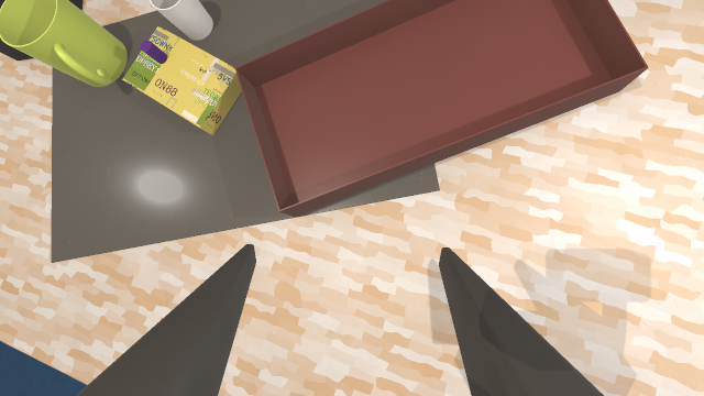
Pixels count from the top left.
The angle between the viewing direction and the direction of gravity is 14 degrees.
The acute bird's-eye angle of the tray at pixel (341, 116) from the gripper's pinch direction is 20 degrees.
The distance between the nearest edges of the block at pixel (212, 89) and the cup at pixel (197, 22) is 1.0 cm.
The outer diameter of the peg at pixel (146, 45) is 1.5 cm.
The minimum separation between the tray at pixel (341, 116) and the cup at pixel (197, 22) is 10.2 cm.
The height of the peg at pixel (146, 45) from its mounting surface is 2.7 cm.
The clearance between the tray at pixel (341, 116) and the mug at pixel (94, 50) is 17.5 cm.
